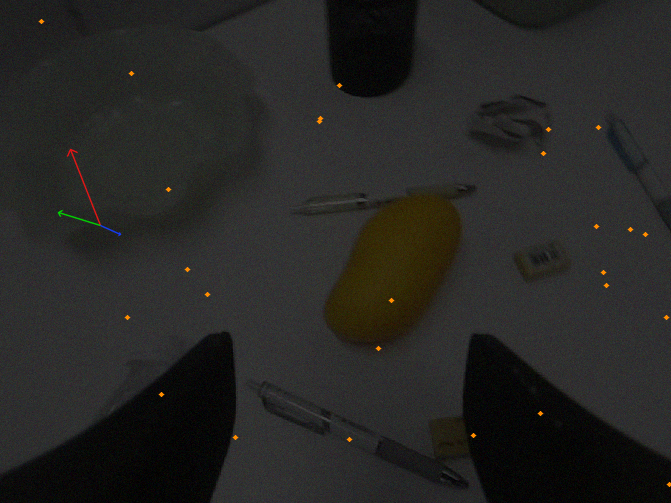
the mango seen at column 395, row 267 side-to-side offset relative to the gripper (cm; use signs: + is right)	3.4
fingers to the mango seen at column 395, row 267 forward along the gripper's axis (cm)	19.4
